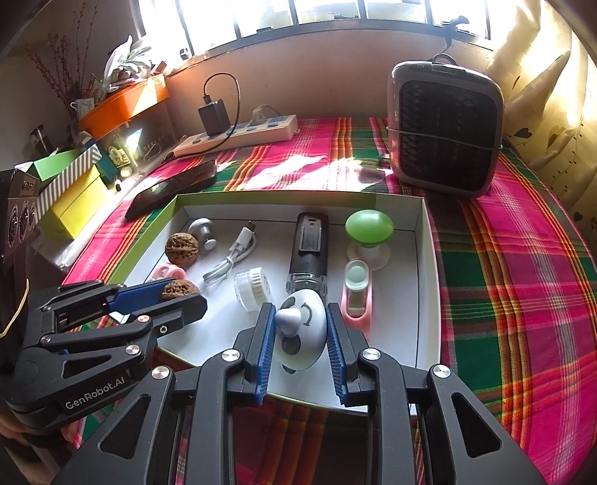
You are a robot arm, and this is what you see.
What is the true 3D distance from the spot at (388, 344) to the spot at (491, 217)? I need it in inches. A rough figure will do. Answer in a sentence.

The spot at (388, 344) and the spot at (491, 217) are 7 in apart.

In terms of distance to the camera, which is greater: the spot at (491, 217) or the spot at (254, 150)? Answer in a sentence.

Comparing how far the spot at (491, 217) and the spot at (254, 150) are from the camera, the farther is the spot at (254, 150).

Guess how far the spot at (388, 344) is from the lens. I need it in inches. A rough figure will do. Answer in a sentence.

The distance between the lens and the spot at (388, 344) is 5 in.

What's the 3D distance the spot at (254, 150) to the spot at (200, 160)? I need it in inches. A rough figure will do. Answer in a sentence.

Measured in 3D, the distance from the spot at (254, 150) to the spot at (200, 160) is 5 in.

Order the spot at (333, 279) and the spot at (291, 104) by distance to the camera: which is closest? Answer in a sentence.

Of the two, the spot at (333, 279) and the spot at (291, 104), the one nearest the camera is the spot at (333, 279).

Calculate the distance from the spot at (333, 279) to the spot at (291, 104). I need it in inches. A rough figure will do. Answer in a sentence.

The 3D distance between the spot at (333, 279) and the spot at (291, 104) comes to 18 in.

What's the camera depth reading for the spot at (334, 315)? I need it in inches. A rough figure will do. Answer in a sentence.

The spot at (334, 315) lies at roughly 4 in from the camera.

